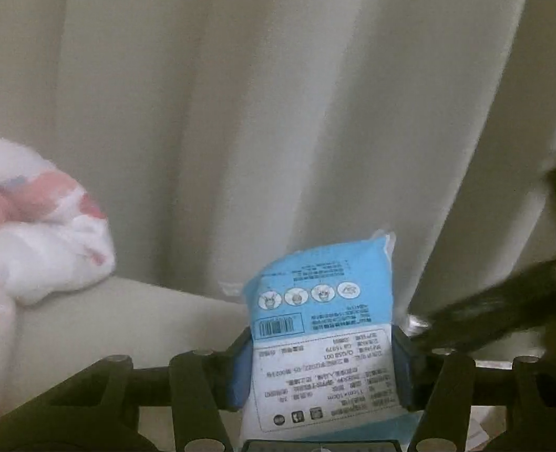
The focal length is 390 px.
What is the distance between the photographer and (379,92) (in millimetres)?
316

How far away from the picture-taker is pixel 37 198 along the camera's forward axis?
0.706ft

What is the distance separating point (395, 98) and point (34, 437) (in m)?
0.339

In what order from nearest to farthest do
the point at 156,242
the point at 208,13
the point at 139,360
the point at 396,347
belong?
the point at 396,347
the point at 139,360
the point at 208,13
the point at 156,242

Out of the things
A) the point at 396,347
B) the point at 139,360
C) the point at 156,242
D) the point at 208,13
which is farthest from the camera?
the point at 156,242

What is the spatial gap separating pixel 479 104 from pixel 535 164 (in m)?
0.112

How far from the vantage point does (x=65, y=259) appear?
0.209m

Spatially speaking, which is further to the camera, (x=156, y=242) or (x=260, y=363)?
(x=156, y=242)

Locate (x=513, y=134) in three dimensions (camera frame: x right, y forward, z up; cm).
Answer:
(24.1, 34.6, 9.9)

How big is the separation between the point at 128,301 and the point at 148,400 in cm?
17.7

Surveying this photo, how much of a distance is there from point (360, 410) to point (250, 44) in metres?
0.262

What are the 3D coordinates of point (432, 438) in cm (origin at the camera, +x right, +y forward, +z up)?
(2.7, 5.9, -3.8)

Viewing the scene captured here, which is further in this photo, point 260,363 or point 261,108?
point 261,108

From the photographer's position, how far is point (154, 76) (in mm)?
295

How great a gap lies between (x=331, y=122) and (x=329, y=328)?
240 millimetres

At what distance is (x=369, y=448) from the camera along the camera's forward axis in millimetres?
60

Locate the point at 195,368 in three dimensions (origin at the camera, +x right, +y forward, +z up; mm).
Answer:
(-21, 92, -35)

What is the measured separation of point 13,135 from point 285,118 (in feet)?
0.871

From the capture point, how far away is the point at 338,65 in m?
0.298

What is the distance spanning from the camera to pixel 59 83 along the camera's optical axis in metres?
0.294

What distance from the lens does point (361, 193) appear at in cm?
37.1

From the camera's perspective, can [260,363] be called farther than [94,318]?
No

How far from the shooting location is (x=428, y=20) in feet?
0.923
